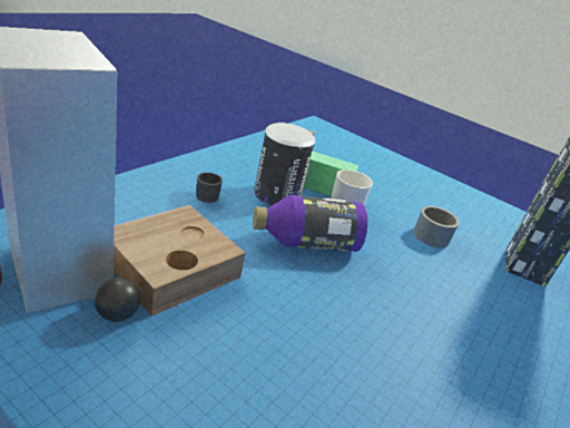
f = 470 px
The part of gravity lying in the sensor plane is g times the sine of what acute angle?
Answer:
around 59 degrees
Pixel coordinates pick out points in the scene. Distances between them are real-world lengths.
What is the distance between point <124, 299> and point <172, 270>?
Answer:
around 2.4 inches
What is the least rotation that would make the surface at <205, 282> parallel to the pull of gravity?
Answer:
around 0 degrees
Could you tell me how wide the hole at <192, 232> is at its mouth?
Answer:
around 1.1 inches
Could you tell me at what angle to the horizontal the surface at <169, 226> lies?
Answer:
around 0 degrees
